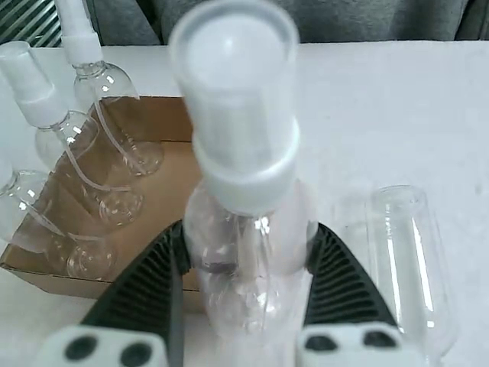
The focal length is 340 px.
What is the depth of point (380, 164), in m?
0.297
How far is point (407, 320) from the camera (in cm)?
22.3
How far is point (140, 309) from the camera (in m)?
0.088
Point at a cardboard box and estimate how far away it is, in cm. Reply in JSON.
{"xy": [166, 189], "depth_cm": 31.0}
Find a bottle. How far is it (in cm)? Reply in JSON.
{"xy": [104, 87], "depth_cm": 25.1}
